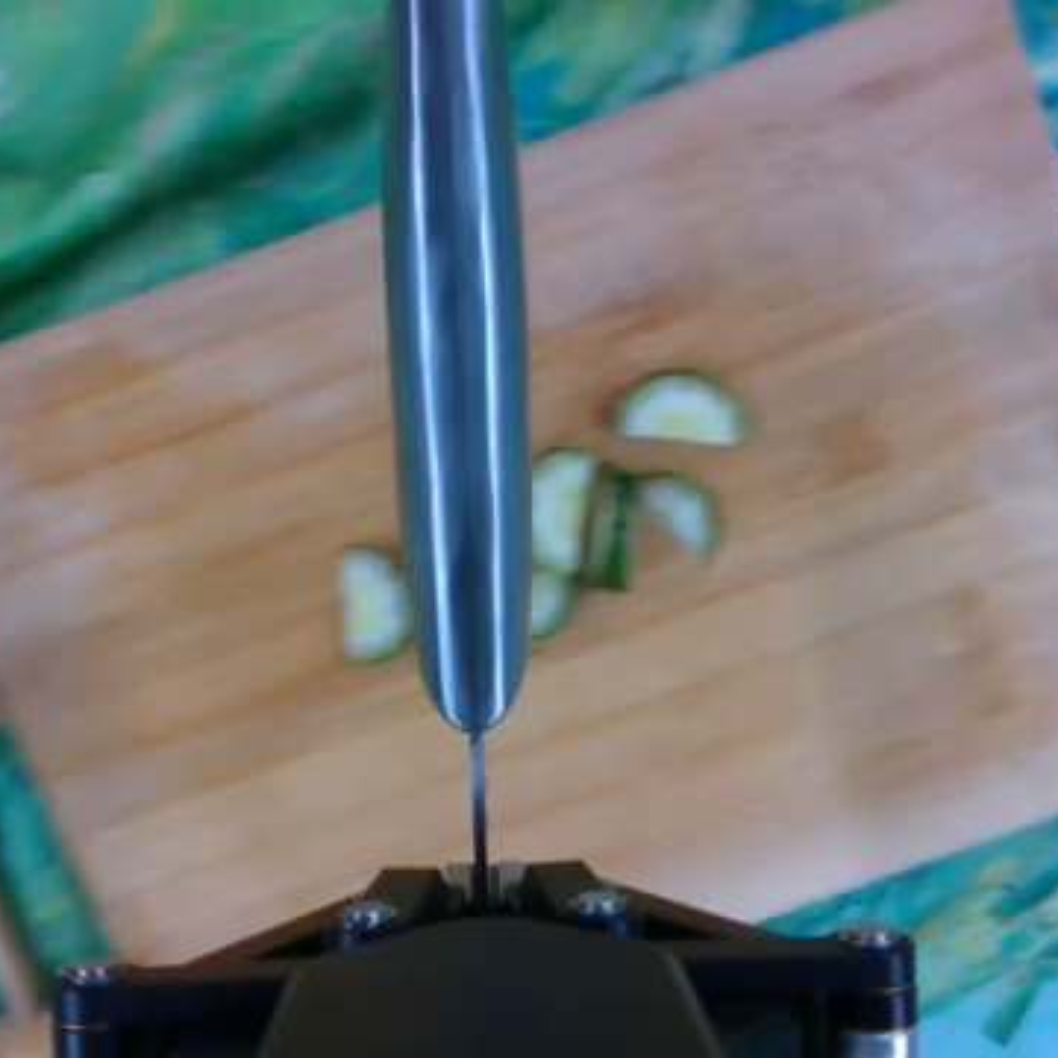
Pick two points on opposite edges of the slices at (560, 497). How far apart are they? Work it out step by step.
Physical span ~ 3.4 cm
Endpoints: (548, 569), (568, 450)
Span in the image = sqrt((568 - 548)**2 + (569 - 450)**2) = 121 px
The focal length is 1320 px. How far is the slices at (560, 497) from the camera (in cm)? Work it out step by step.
Distance = focal length * physical span / span in the image = 1320 * 3.4 / 121 = 37.1 cm
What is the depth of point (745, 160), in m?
0.366
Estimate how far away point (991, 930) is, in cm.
42.6
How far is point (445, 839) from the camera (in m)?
0.400
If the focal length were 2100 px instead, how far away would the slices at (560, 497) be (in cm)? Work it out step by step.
Distance = focal length * physical span / span in the image = 2100 * 3.4 / 121 = 59.0 cm
